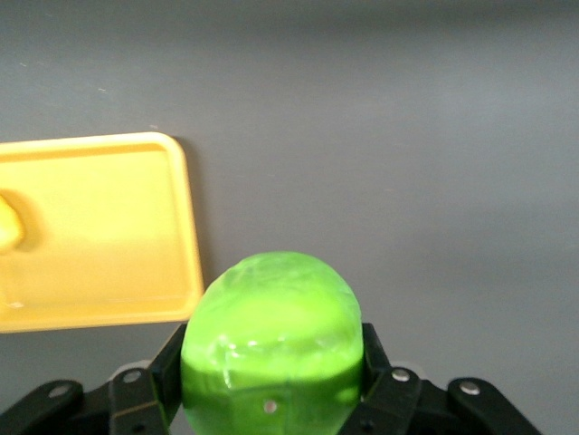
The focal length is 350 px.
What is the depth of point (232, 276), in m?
0.129
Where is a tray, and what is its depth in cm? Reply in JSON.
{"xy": [186, 227], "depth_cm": 47.5}
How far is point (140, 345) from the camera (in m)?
0.537
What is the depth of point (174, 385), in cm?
12.7
